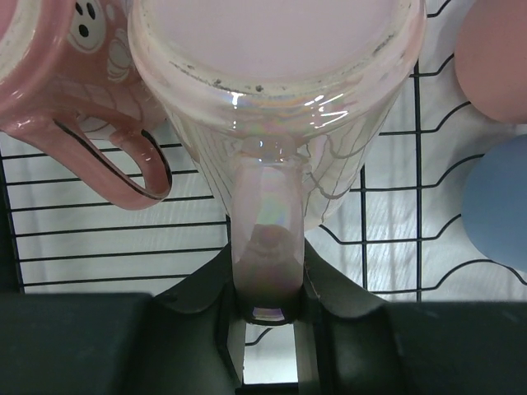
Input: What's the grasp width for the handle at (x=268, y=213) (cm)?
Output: About 1.8 centimeters
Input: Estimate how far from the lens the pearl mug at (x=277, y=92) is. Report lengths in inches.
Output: About 2.7 inches
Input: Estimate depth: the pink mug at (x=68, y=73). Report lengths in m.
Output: About 0.104 meters
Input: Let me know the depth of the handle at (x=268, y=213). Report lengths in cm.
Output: About 7.9 centimeters
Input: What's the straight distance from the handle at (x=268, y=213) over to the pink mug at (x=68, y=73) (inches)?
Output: About 3.2 inches
